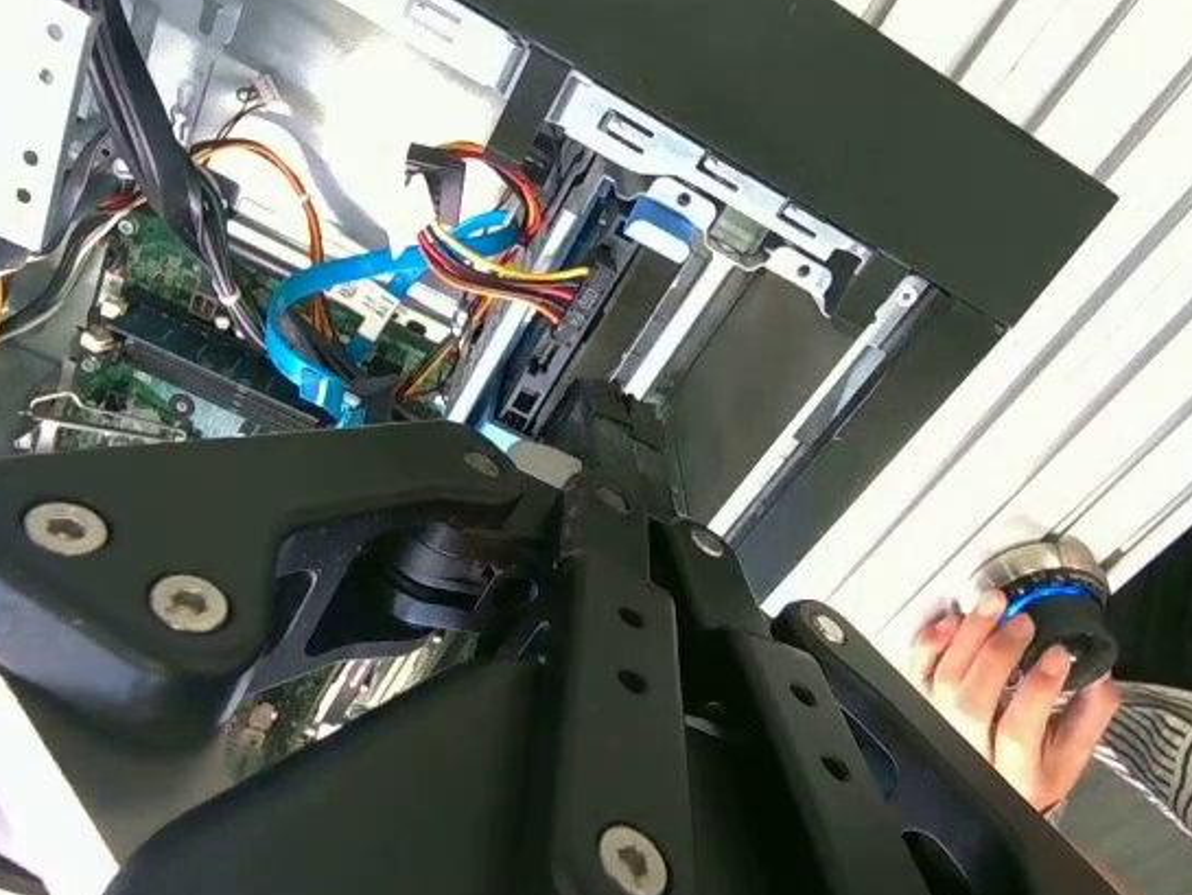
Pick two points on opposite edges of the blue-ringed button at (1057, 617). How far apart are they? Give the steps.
True size ~ 7.8 cm
Opposite edges: (1024, 541), (1086, 683)
Size in the image = sqrt((1086 - 1024)**2 + (683 - 541)**2) = 155 px
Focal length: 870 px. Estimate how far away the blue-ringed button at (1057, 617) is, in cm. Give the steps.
Distance = focal length * true size / size in the image = 870 * 7.8 / 155 = 43.8 cm
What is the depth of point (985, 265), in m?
0.200
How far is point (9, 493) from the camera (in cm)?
7.1
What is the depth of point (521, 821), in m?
0.069
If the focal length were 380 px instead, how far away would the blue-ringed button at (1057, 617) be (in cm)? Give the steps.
Distance = focal length * true size / size in the image = 380 * 7.8 / 155 = 19.1 cm
